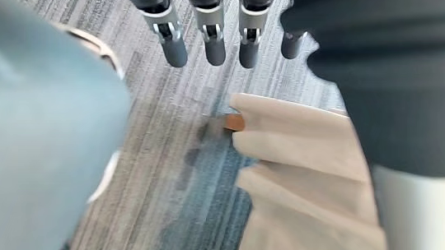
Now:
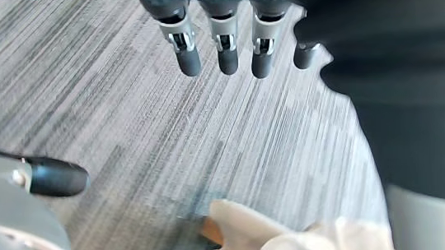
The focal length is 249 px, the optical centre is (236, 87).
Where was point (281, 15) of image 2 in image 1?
moved
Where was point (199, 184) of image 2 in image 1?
[218, 87]
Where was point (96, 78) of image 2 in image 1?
out of view
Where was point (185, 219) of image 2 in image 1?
[210, 116]
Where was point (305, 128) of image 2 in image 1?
hidden
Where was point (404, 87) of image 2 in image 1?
on the gripper
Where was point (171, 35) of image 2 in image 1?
on the gripper
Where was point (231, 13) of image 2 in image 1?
moved
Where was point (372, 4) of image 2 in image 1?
on the gripper
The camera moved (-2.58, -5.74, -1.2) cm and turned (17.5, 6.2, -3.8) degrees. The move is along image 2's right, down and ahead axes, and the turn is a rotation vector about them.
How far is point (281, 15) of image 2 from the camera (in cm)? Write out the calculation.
Same point in image 1: it moved, so can't triangulate
Depth by eye ~ 13.4 cm
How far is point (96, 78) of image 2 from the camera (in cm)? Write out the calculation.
Same point in image 1: out of view, so can't triangulate
Depth by eye ~ 58.1 cm
